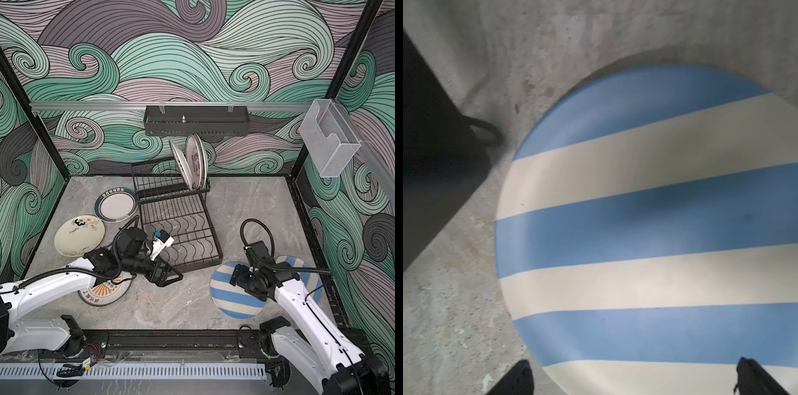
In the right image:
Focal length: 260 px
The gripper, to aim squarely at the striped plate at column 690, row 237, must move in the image up.
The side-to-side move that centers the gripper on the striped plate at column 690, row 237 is 3.2 cm to the right.
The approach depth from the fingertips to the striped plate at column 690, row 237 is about 6.2 cm.
